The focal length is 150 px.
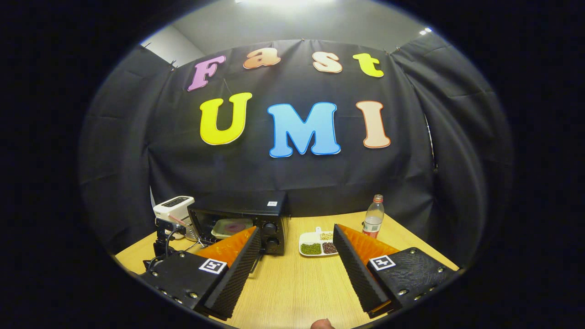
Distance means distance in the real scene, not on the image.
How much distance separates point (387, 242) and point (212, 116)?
1092mm

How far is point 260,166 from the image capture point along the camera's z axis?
71.7cm

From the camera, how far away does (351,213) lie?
0.718 m

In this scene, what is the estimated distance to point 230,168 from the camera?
0.721 metres

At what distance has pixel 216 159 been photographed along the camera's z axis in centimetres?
72.0

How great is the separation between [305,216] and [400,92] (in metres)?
1.124

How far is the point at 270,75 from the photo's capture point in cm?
69.1

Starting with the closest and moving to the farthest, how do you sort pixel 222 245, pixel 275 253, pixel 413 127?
pixel 222 245
pixel 275 253
pixel 413 127

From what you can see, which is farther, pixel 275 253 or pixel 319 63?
pixel 319 63

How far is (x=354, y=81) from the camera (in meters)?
0.689

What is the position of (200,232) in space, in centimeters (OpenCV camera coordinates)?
(-34.1, 26.9, 40.5)

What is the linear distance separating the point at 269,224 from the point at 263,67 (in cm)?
94.9

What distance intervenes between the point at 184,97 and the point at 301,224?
119.3cm

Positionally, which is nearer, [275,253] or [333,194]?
[275,253]

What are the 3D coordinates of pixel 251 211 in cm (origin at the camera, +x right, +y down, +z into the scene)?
(-12.9, 14.9, 41.4)

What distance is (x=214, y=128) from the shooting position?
2.321 ft

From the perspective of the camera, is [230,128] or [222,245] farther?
[230,128]

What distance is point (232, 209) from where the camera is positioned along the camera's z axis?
0.423 m

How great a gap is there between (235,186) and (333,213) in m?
0.549

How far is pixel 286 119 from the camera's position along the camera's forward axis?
697 mm

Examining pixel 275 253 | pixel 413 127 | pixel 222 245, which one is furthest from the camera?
pixel 413 127

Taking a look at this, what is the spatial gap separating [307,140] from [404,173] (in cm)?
63.2

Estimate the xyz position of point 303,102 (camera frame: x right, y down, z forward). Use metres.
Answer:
(0.050, -0.394, 0.697)
